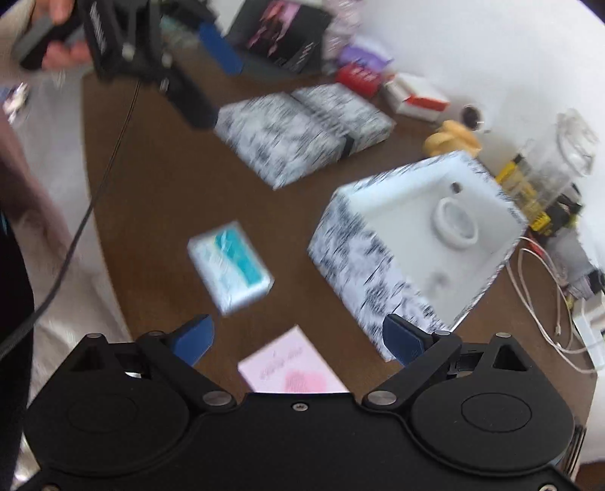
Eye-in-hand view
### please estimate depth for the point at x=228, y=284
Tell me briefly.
I'd estimate 260 millimeters.

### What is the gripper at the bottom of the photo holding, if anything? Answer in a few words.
Nothing, it's empty

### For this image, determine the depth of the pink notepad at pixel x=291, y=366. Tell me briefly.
Roughly 246 millimeters from the viewpoint.

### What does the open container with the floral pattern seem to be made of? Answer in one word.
Cardboard

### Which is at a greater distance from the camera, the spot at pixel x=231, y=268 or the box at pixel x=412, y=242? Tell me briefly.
Probably the box.

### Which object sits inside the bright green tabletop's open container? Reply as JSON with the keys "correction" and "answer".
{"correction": "The tabletop is brown, not bright green.", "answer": "a white ring-shaped object"}

